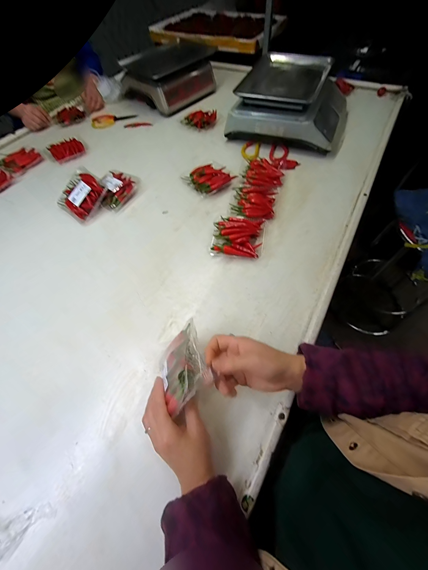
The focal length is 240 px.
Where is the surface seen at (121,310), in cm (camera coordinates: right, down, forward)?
(-19.0, 5.4, 49.1)

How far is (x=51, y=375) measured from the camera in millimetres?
417

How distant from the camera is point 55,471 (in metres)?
0.36

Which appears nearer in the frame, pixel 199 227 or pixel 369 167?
pixel 199 227

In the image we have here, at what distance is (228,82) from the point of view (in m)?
1.04

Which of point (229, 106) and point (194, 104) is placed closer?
point (229, 106)

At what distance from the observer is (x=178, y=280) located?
20.47 inches

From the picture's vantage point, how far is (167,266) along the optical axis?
54.4cm

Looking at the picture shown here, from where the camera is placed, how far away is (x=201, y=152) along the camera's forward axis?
808mm

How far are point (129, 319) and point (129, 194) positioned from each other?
0.38 m

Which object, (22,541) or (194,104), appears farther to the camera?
(194,104)

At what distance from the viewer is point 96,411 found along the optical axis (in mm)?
397

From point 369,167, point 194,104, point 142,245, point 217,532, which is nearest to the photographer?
point 217,532

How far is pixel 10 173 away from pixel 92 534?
3.136ft

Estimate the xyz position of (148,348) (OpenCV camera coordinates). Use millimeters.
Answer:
(-123, 120, 450)

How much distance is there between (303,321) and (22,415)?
50.8cm

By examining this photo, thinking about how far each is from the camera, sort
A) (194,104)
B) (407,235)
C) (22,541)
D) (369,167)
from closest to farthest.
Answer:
(22,541) < (369,167) < (407,235) < (194,104)

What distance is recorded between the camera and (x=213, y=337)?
0.34 m

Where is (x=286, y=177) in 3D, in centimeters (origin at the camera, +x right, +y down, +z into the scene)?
(20.9, -31.2, 68.6)

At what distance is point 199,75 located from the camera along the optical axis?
3.161 ft

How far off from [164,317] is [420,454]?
402 mm

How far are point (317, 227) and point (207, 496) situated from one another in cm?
56.7

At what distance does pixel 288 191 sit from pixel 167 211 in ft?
1.10
